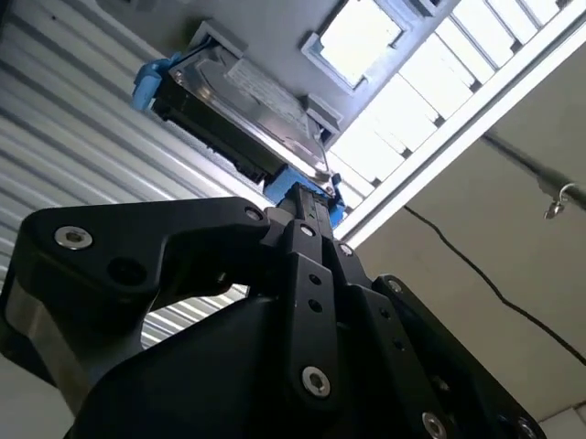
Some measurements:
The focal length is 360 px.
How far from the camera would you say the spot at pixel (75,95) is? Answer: about 31 cm
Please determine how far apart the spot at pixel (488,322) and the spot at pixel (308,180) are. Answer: about 169 cm
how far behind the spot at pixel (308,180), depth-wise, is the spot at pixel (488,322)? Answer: about 139 cm
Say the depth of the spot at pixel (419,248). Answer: about 139 cm
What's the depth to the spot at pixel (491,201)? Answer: about 124 cm
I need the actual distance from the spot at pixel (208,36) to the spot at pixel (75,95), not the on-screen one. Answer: about 14 cm
